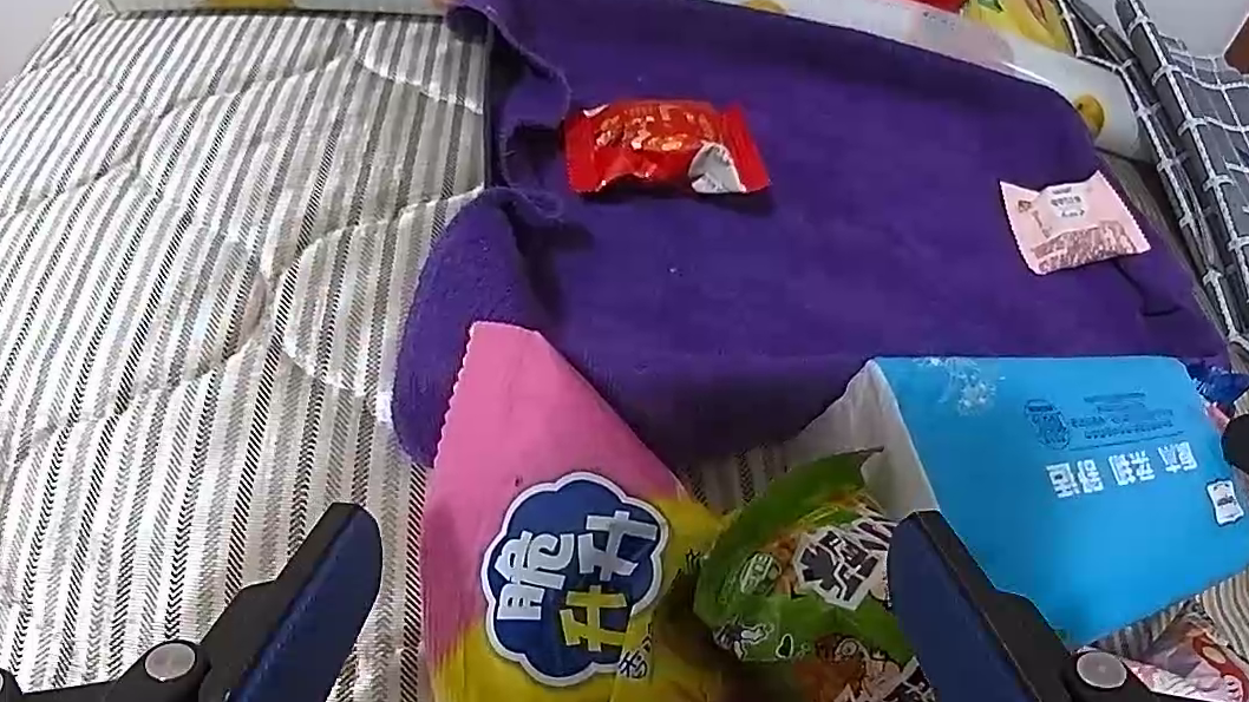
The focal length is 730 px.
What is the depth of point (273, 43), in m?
0.287
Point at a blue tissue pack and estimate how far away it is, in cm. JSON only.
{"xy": [1068, 486], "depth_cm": 16.1}
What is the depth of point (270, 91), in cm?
26.8
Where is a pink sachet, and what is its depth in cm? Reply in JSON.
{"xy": [1074, 223], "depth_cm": 31.4}
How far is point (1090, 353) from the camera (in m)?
0.283
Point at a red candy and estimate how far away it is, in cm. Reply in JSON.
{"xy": [661, 150], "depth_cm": 24.9}
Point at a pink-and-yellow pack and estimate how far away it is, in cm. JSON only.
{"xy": [549, 581], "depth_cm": 12.0}
